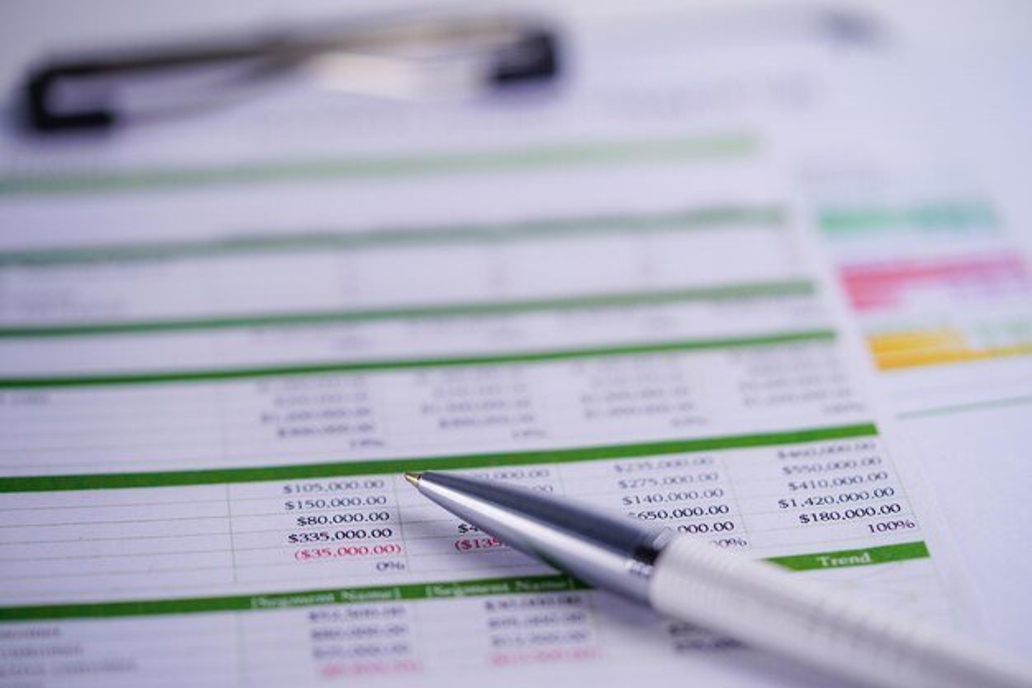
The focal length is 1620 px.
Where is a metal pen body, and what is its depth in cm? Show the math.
Pixel: (554, 532)
Endpoints: (406, 475), (653, 565)
Apparent size = √((653 - 406)² + (565 - 475)²) = 263 px
Real size ≈ 3.1 cm
Depth = focal length · real size / apparent size = 1620 · 3.1 / 263 = 19.1 cm
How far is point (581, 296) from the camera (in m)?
0.234
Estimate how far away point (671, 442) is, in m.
0.212
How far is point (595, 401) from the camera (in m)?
0.218
